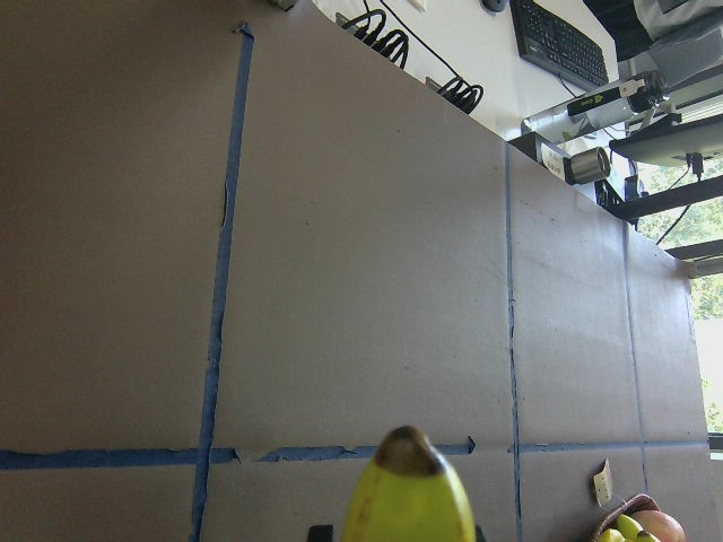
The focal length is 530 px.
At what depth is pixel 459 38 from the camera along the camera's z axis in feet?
2.848

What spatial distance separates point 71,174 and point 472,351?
42.4 cm

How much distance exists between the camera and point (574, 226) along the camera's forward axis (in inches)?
32.64

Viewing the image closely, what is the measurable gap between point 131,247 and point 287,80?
0.687ft

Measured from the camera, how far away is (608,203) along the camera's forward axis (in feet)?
3.832

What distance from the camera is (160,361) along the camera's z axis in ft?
1.113

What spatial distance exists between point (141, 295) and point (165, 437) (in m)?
0.092

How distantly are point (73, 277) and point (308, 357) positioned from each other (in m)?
0.182

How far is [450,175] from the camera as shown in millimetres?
608

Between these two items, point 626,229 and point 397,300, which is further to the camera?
point 626,229

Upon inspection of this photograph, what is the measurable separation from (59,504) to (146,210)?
0.181m

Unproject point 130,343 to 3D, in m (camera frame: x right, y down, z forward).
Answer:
(-0.145, 0.044, 0.328)

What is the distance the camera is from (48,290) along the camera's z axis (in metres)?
0.301

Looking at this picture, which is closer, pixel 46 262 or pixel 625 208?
pixel 46 262

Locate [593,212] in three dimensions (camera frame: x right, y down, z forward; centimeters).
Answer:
(39.5, -10.4, 89.6)

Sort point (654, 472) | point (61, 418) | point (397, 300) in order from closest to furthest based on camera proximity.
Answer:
point (61, 418) < point (397, 300) < point (654, 472)

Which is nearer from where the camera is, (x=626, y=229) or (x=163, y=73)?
(x=163, y=73)

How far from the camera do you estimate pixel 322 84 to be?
48.7cm

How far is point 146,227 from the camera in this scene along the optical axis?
1.140 feet

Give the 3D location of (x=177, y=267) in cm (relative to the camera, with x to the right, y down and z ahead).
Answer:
(-12.5, -0.5, 35.8)

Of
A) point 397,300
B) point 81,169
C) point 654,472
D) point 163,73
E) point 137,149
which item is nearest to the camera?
point 81,169

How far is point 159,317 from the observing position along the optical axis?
344 millimetres

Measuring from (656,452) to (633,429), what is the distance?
4.28 inches
